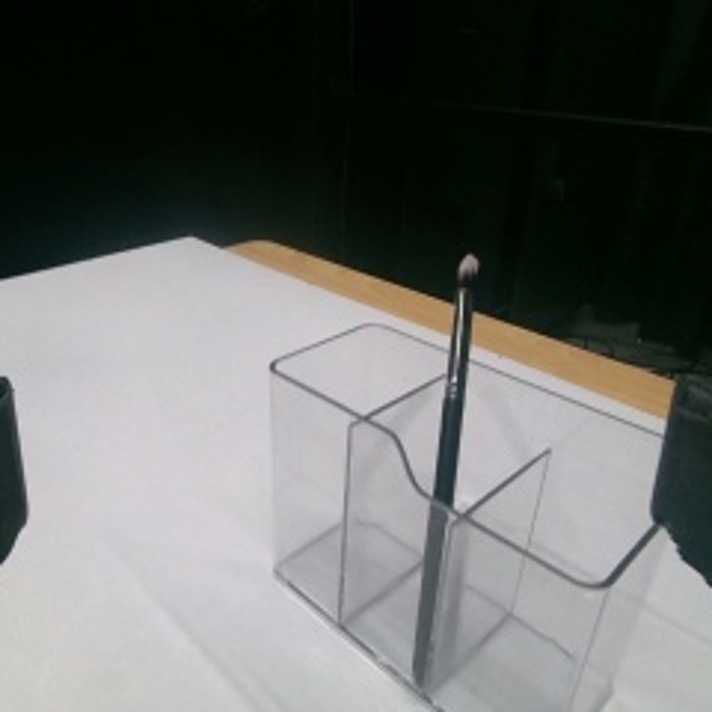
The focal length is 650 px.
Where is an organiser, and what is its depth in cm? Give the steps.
Location: (553, 541)
Edges: (387, 668), (501, 372)
Apparent span = sqrt((501 - 387)^2 + (668 - 372)^2) = 317 px
Physical span: about 11.7 cm
Distance from the camera = focal length * physical span / apparent span = 650 * 11.7 / 317 = 24.0 cm
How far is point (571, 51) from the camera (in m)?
1.432
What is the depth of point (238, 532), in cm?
30.7
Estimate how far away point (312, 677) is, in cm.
23.8
